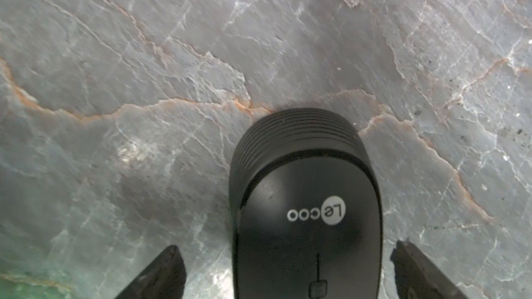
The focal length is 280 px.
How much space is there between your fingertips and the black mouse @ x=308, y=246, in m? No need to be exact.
About 0.01 m.
